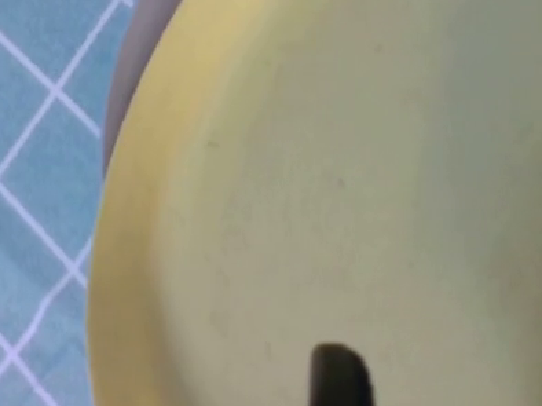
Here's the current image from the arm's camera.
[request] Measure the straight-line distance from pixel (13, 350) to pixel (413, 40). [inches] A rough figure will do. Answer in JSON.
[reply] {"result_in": 7}
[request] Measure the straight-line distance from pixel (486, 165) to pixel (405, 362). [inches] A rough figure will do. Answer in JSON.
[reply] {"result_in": 2}
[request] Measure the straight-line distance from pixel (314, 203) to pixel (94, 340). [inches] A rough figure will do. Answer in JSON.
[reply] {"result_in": 3}
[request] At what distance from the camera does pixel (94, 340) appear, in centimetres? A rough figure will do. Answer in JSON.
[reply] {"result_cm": 24}
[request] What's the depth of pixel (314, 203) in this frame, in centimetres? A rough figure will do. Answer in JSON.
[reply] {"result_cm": 24}
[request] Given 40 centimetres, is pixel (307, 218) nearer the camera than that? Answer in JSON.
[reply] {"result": true}
